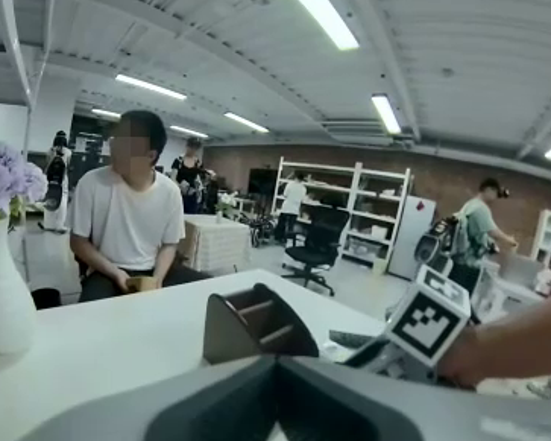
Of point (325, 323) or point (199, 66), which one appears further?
point (199, 66)

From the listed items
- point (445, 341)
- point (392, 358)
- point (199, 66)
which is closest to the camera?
point (445, 341)

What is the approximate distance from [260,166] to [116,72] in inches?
155.38

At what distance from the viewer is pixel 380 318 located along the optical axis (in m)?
2.200

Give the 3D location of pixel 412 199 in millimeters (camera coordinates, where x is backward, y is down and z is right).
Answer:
(-3872, -409, 2481)

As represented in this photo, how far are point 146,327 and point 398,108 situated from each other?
4.389 meters

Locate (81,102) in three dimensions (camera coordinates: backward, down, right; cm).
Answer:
(-427.3, -298.0, -462.7)

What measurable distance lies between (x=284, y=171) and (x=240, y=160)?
1.621m

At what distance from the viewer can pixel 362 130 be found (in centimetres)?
444.0

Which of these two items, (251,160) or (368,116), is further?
(251,160)

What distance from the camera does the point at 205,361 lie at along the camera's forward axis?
322mm

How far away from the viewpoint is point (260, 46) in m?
2.585

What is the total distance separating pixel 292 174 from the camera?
538.8cm

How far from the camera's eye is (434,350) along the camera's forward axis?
17.8cm

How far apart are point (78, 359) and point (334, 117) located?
5193mm

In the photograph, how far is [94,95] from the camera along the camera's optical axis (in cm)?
423.7

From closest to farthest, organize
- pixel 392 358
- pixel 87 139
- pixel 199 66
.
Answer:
pixel 392 358 → pixel 199 66 → pixel 87 139

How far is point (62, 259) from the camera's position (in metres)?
2.088

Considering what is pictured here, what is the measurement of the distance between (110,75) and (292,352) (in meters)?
4.887

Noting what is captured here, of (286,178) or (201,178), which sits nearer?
(201,178)

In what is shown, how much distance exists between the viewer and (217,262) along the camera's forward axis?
2137mm

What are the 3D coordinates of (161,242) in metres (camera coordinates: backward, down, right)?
(-1.084, 0.105, -0.578)

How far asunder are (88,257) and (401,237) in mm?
4414
